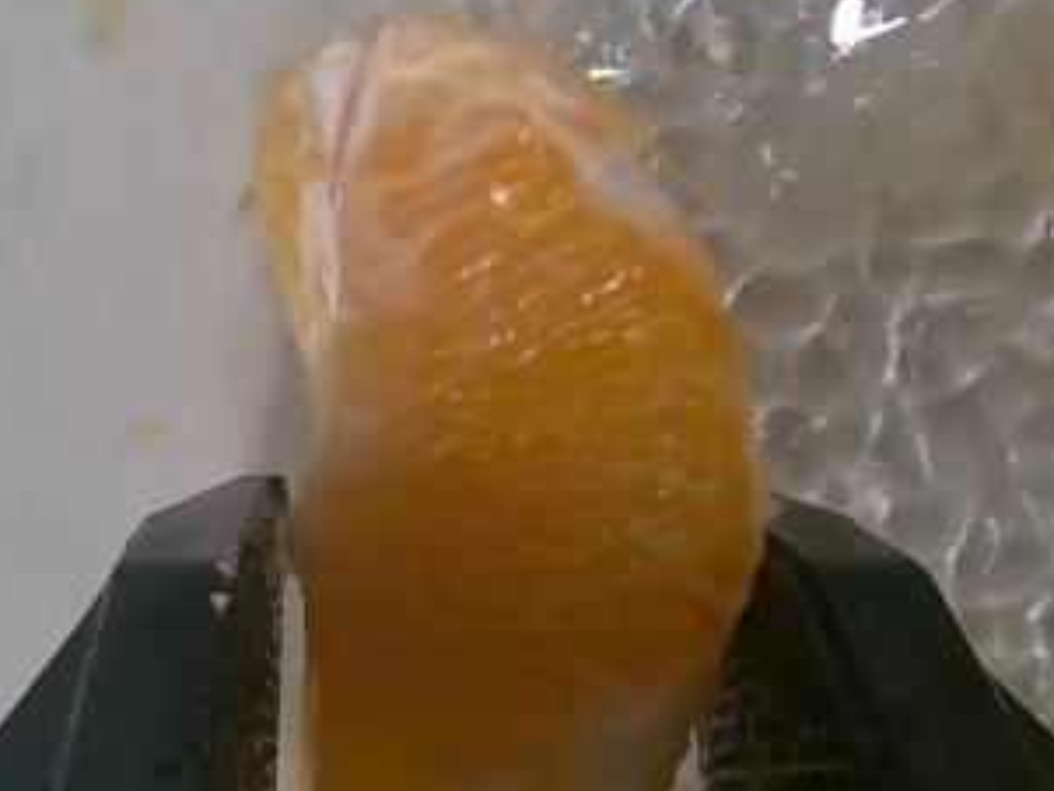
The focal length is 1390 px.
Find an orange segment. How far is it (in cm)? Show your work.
Position in the image: (534, 502)
Edge pixels: (302, 502), (756, 467)
Span in pixels = √((756 - 302)² + (502 - 467)²) = 455 px
True span ≈ 2.8 cm
Distance from the camera = focal length × true span / span in pixels = 1390 × 2.8 / 455 = 8.6 cm
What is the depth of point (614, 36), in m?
0.105
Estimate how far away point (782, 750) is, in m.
0.078
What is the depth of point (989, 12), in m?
0.101
